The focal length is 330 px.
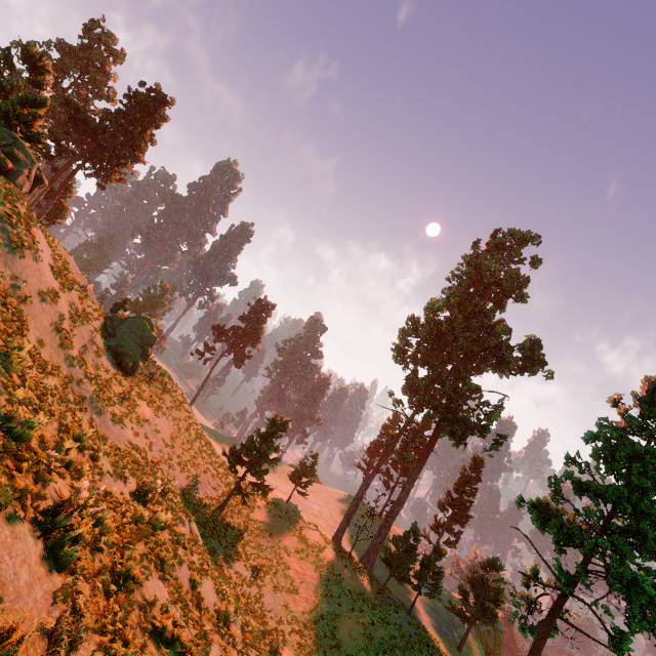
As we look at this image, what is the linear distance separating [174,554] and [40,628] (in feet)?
21.3

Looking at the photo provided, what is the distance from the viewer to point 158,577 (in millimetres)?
7863

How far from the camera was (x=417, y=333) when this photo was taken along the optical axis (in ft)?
128

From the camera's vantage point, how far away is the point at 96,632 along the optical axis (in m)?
5.04

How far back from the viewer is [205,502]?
25188mm

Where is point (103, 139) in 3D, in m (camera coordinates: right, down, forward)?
(-26.11, -21.83, 38.06)

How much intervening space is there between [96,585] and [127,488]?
599 centimetres

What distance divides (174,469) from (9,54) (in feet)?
103

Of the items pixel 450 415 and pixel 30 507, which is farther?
pixel 450 415

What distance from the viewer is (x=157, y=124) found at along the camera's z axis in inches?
1649

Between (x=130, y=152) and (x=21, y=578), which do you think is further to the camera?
(x=130, y=152)

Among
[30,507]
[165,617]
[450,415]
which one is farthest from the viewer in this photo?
[450,415]

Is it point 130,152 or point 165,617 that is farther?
point 130,152

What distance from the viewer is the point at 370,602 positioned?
82.7 feet

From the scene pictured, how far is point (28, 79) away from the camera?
2409 centimetres

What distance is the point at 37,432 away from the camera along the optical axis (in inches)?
231

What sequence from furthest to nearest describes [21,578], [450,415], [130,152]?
[130,152], [450,415], [21,578]

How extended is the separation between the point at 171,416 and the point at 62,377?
512 inches

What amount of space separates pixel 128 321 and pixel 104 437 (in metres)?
10.1

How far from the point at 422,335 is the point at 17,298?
33446 mm

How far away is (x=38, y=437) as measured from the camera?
766cm

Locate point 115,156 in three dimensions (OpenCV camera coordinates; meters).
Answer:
(-25.39, -20.50, 39.16)

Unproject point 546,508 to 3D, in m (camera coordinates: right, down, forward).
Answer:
(13.57, 11.22, 20.34)
